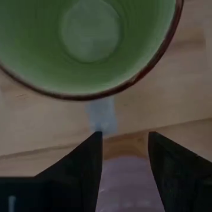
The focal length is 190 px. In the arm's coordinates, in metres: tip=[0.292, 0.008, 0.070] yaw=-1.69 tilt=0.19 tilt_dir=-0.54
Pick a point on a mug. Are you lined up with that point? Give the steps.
Mug: at (73, 40)
Spot straight below the gripper: (114, 111)
Offset right in the picture ≈ -0.037 m
Offset up in the picture ≈ 0.068 m
Picture right, in the arm's axes = (cos(yaw), sin(yaw)) = (cos(-1.69), sin(-1.69)) = (-0.119, -0.993)
Picture up, in the arm's axes = (-sin(yaw), cos(yaw)) = (0.993, -0.119)
Move = offset right * picture right + offset up * picture up = -0.037 * (-0.119, -0.993) + 0.068 * (0.993, -0.119) = (0.072, 0.029) m
Goal = tip + move = (0.292, 0.008) + (0.072, 0.029) = (0.364, 0.037) m
Distance to move = sqrt(0.072^2 + 0.029^2) = 0.078 m
Lined up (within 0.02 m)? 0.078 >= 0.02, so no
